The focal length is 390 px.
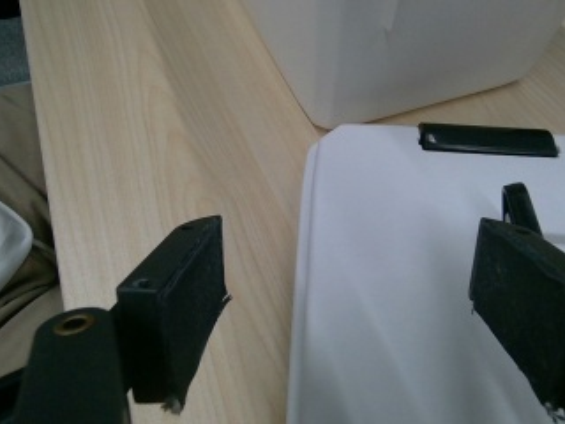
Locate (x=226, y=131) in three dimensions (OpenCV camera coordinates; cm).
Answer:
(-3.2, -4.7, 22.8)

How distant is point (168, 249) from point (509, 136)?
0.573 ft

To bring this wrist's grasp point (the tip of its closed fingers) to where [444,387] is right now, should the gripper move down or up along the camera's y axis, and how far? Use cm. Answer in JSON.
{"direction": "down", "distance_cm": 5.5}

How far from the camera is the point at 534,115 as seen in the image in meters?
0.23

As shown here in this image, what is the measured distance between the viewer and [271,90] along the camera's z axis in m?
0.24

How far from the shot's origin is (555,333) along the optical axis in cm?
6.8

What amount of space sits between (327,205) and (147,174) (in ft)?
0.34

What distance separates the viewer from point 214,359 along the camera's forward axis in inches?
6.37

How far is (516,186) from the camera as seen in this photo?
0.350ft

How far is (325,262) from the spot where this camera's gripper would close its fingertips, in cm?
4.5

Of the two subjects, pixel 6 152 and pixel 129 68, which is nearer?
pixel 129 68

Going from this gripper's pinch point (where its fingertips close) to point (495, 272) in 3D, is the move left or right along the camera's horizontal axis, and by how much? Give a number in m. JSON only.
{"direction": "right", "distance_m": 0.033}

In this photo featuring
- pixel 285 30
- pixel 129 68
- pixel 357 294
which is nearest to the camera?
pixel 357 294

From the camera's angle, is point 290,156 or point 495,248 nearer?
point 495,248

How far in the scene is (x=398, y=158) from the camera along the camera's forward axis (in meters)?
0.18

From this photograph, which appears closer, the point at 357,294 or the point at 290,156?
the point at 357,294

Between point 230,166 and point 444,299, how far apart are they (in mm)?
129

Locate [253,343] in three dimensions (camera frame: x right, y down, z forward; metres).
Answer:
(-0.012, 0.056, 0.165)

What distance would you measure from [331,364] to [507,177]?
120 millimetres

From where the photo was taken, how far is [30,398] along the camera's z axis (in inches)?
2.12

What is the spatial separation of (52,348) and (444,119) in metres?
0.23

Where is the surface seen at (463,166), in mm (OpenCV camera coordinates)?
(86, -21, 177)

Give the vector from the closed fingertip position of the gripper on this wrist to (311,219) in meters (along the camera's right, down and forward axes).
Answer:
(-0.004, -0.003, 0.055)

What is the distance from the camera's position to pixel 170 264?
79 mm

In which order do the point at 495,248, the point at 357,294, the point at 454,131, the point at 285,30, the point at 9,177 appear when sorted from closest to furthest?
the point at 495,248 < the point at 357,294 < the point at 454,131 < the point at 285,30 < the point at 9,177

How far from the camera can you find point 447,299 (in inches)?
5.70

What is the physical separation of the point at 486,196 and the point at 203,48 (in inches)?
8.13
